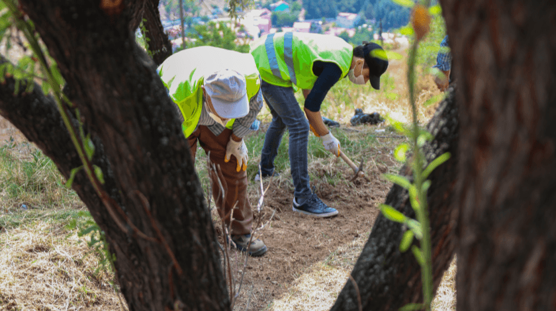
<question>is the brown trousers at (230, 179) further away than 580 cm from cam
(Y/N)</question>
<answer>N</answer>
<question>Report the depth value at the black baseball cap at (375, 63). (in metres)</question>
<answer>3.494</answer>
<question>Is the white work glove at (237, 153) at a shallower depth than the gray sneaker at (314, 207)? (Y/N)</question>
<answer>Y</answer>
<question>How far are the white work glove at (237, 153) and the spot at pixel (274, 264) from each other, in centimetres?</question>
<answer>71.8</answer>
